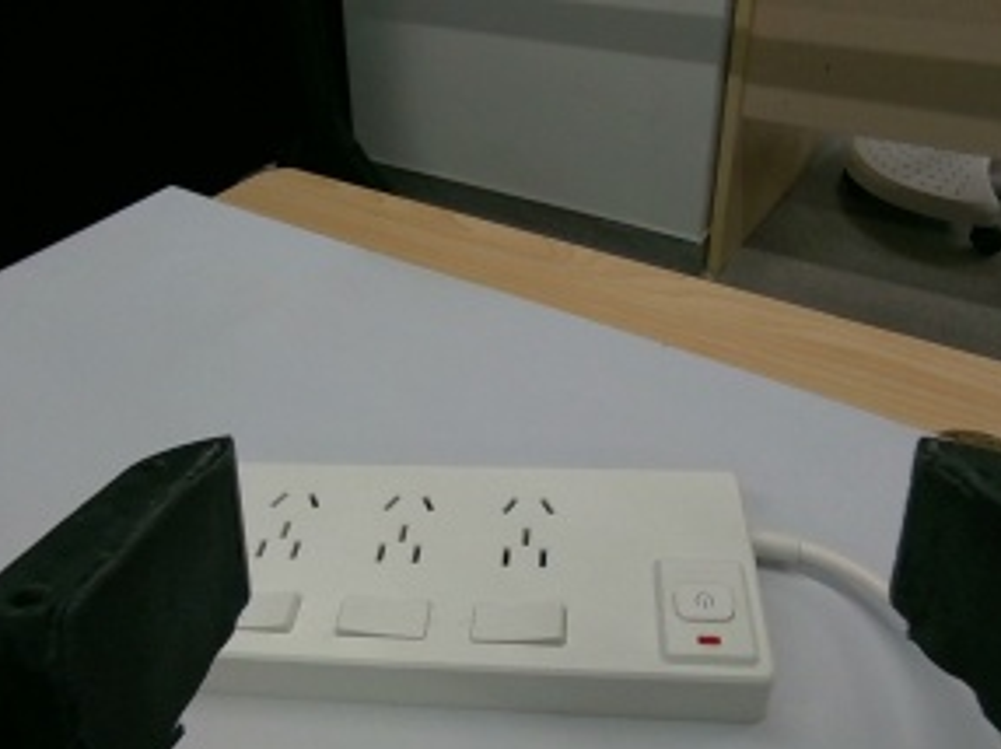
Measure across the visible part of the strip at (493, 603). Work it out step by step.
Real size ≈ 8.6 cm
Opposite edges: (488, 704), (500, 470)
Size in pixels = √((500 − 488)² + (704 − 470)²) = 234 px
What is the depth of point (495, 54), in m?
1.51
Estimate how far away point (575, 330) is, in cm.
39.8
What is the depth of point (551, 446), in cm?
33.4
